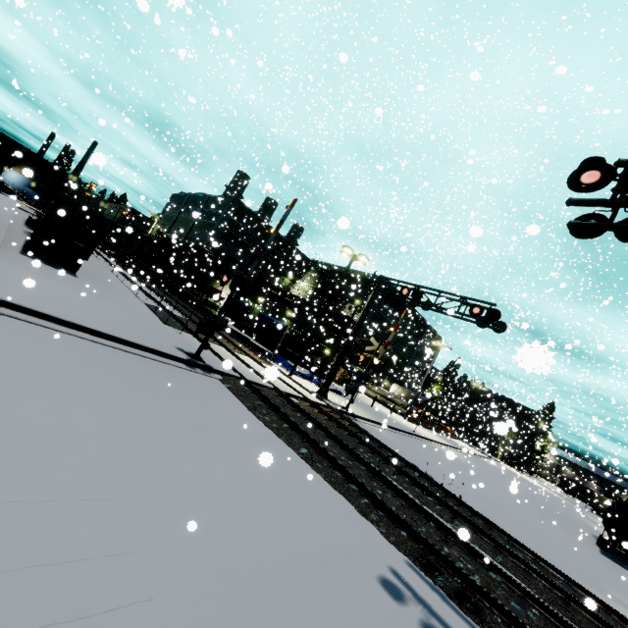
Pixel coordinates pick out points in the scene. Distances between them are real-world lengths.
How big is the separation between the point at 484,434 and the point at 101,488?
74720 millimetres

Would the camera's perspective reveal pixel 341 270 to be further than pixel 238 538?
Yes

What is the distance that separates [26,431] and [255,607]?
3874 mm

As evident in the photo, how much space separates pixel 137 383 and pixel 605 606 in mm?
14949

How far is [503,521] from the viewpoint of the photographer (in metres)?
14.4

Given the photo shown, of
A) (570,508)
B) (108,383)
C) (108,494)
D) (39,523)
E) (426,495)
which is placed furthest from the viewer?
(570,508)

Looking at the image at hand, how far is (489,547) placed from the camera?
9.63 m

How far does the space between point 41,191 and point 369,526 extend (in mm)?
97118

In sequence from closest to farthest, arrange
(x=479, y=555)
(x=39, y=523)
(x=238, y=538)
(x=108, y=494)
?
(x=39, y=523) < (x=108, y=494) < (x=238, y=538) < (x=479, y=555)

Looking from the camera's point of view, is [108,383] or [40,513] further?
[108,383]

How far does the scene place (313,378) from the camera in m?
26.6

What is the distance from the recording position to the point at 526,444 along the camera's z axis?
6400 centimetres

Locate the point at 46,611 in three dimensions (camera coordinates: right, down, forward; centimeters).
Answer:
(-220, 245, 258)

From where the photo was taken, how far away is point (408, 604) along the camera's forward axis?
5113 mm

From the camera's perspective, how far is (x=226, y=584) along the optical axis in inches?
146

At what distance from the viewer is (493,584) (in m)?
7.31

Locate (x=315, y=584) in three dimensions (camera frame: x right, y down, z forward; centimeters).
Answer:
(2, 384, 446)

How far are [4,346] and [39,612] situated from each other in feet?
18.9

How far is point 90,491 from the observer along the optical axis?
3994 millimetres

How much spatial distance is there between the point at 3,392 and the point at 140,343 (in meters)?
5.54

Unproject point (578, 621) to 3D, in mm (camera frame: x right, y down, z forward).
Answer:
(6622, 7704, 7863)

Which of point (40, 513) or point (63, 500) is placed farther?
point (63, 500)

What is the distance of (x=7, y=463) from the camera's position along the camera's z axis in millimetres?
3748
